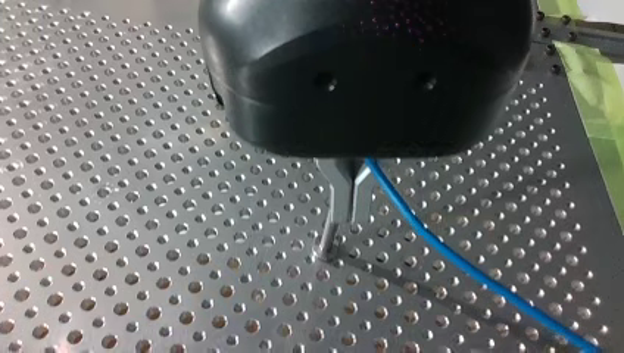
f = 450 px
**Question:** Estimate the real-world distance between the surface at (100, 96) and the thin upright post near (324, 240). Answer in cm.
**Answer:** 22.5 cm.

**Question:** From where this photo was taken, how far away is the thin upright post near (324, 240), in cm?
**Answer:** 29.5 cm.

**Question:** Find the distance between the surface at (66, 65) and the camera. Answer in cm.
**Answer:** 38.6 cm.

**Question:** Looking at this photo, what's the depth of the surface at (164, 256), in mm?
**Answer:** 296 mm.

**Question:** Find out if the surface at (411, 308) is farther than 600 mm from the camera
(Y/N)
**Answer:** N.

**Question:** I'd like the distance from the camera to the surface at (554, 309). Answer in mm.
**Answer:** 304 mm.

